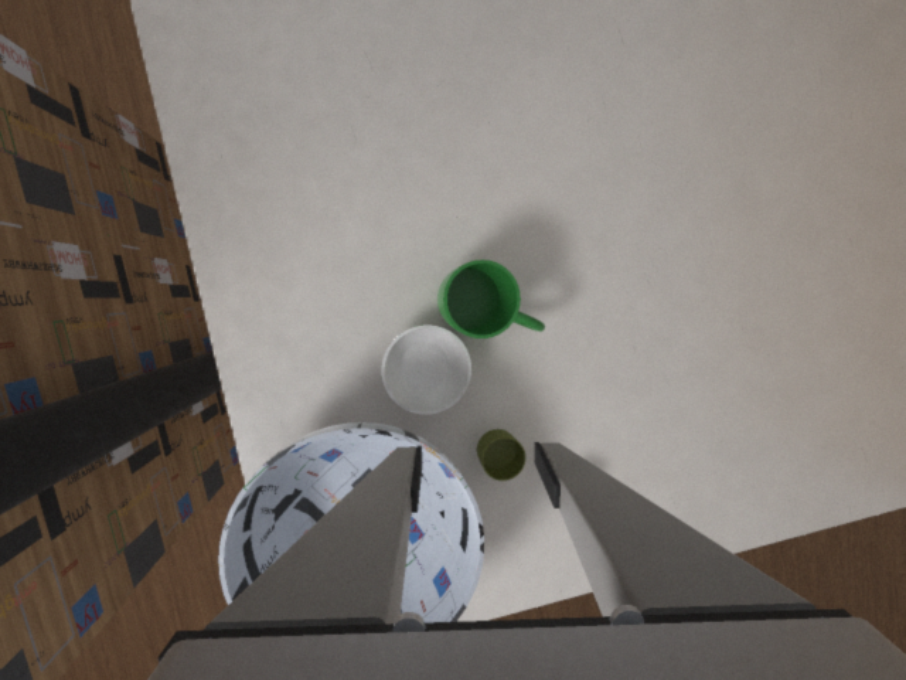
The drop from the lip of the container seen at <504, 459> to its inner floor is 3 cm.
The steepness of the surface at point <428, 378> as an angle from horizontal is 0 deg.
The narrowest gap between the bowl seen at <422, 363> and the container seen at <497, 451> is 6 cm.
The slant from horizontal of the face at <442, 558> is 59 deg.
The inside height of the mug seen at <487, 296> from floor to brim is 6 cm.
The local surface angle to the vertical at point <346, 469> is 90 deg.
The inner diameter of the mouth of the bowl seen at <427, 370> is 8 cm.
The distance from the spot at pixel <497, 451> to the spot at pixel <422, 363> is 13 cm.
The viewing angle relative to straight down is 10 deg.
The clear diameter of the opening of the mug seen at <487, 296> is 7 cm.
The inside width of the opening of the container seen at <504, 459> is 4 cm.
